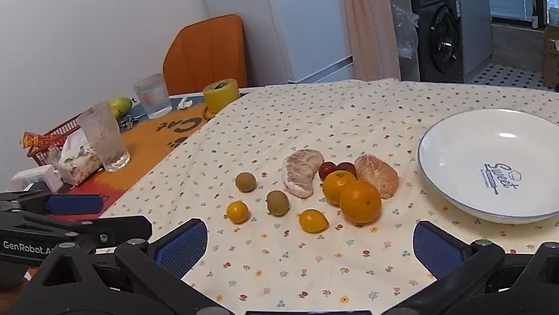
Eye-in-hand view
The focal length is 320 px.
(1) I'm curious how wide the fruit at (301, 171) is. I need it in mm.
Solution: That'd be about 43 millimeters.
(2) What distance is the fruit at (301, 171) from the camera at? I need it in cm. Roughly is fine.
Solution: It's 40 centimeters away.
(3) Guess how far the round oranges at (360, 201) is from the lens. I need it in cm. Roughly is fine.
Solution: Depth: 31 centimeters.
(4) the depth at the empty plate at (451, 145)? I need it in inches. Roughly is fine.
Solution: It's about 15 inches away.
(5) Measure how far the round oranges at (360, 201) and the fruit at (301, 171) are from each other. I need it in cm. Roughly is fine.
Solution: About 12 centimeters, straight-line.
